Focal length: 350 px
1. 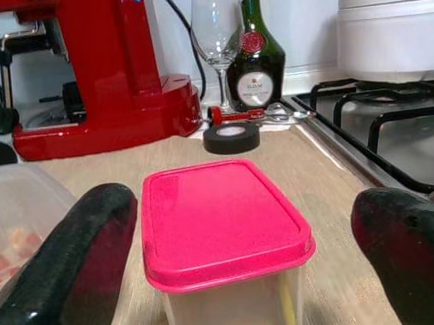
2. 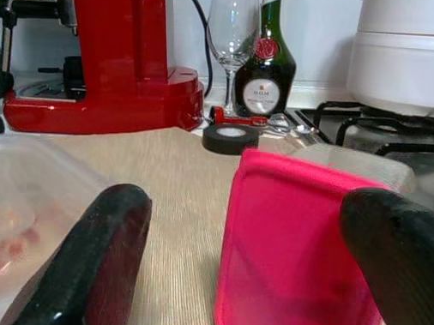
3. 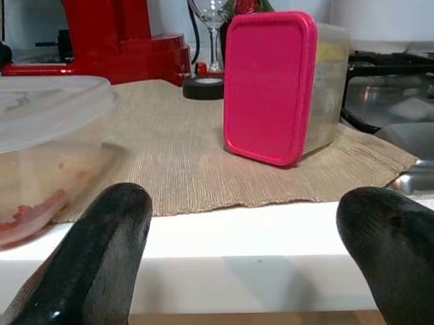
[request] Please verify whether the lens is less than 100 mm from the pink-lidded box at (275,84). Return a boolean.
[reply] False
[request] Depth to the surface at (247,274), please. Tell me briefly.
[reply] Maybe 156 mm.
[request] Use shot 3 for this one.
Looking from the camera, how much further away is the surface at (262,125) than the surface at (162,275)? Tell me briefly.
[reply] 74 mm, approximately.
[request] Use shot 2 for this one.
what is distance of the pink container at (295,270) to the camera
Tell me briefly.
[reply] I'd estimate 125 mm.
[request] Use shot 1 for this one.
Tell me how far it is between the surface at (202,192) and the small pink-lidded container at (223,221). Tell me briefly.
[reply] I get 29 mm.
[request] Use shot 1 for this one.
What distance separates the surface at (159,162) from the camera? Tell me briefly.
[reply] The surface at (159,162) sits about 414 mm away.
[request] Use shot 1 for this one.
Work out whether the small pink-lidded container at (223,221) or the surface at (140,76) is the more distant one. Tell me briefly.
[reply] The surface at (140,76).
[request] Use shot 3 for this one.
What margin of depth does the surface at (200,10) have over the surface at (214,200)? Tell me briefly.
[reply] Roughly 363 mm.
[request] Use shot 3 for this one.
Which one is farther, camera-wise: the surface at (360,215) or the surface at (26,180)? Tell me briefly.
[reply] It would be the surface at (26,180).
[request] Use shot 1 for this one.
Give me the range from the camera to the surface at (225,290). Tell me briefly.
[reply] 120 mm, roughly.
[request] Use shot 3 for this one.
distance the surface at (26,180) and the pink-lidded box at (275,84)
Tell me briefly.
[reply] Straight line: 149 mm.
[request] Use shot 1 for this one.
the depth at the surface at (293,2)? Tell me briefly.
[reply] Roughly 633 mm.
